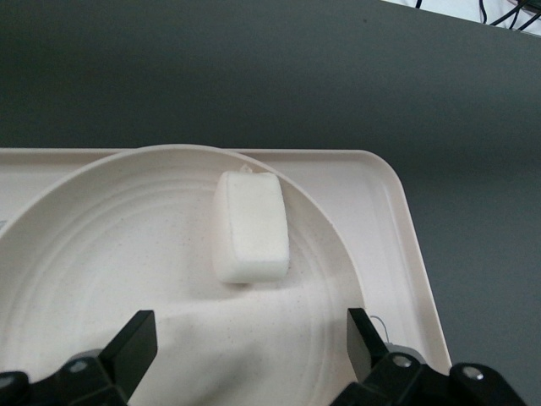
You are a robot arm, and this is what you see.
Question: Would a 2 inches advance of the TCP along its approach vector fall short of the tray near [357, 190]? Write 1 for yes and 0 for no.
Answer: 1

Question: gripper-frame offset to the plate near [110, 244]? Answer in inches.
Answer: 3.2 left / 1.5 up / 0.9 forward

Question: Please give the horizontal and the vertical move that line up the jaws with the tray near [357, 190]. Answer in inches.
Answer: 3.0 right / 2.6 up

